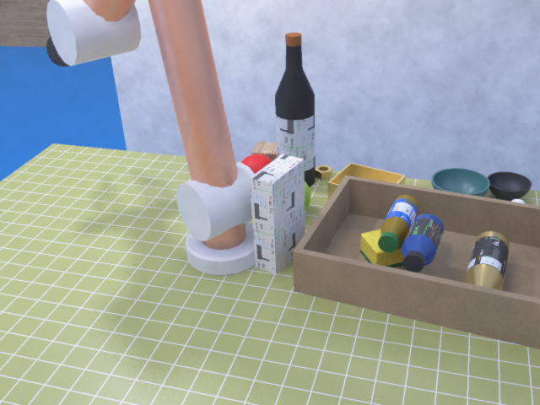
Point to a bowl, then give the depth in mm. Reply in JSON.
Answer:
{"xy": [461, 181], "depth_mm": 1213}

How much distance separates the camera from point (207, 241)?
1.017m

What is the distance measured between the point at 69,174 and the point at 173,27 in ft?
1.919

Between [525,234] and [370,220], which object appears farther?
[370,220]

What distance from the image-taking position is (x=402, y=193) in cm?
109.3

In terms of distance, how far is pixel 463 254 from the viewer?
1030mm

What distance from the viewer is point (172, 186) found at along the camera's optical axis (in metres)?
1.281

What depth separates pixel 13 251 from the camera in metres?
1.096

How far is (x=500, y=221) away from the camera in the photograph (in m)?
1.044

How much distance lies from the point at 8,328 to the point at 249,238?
1.289 feet

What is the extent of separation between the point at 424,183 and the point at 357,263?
16.45 inches

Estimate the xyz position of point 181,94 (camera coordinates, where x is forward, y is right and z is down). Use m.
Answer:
(0.918, -0.130, -0.160)

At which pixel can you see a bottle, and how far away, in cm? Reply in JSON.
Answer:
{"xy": [295, 110], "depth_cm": 116.4}

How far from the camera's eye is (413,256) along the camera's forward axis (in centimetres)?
89.6

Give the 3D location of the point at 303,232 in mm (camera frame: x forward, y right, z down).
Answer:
(1054, 56, 51)

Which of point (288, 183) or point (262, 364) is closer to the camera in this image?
point (262, 364)

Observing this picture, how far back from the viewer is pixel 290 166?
97.0 cm

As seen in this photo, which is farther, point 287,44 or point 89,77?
point 89,77

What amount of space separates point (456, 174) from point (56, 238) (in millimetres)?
764
